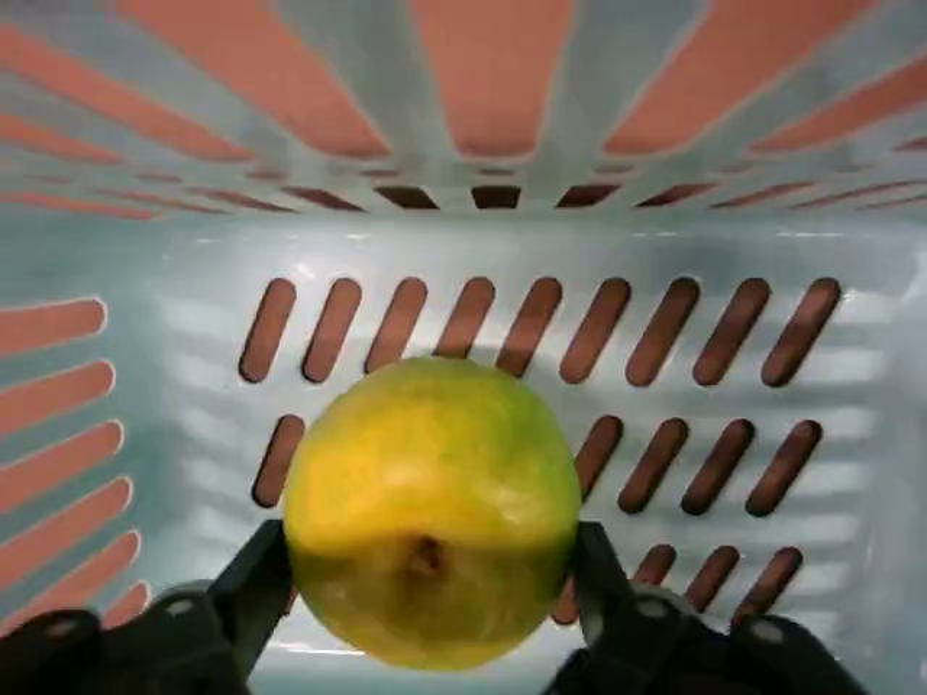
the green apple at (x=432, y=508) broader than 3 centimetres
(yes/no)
Yes.
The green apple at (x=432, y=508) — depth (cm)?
12.0
